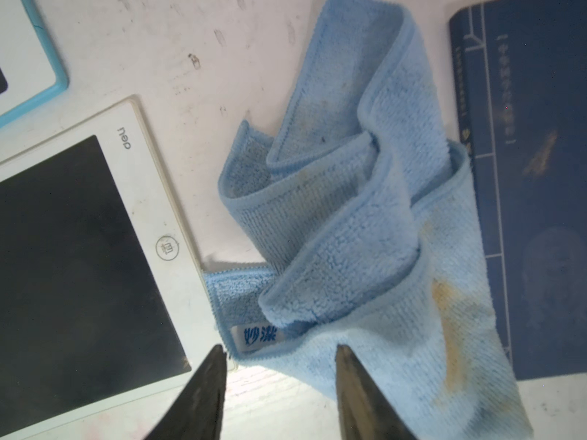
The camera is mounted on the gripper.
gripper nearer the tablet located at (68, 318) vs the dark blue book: The tablet.
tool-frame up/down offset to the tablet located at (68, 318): Down by 1.2 inches.
